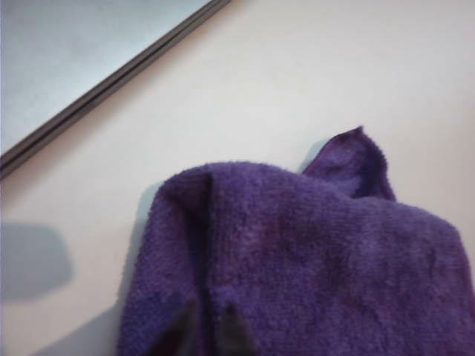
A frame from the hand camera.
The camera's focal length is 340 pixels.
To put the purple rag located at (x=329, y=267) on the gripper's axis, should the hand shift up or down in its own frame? You'd move down.
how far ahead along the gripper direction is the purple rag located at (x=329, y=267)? Around 0.046m forward.
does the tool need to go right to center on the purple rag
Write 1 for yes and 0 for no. 1
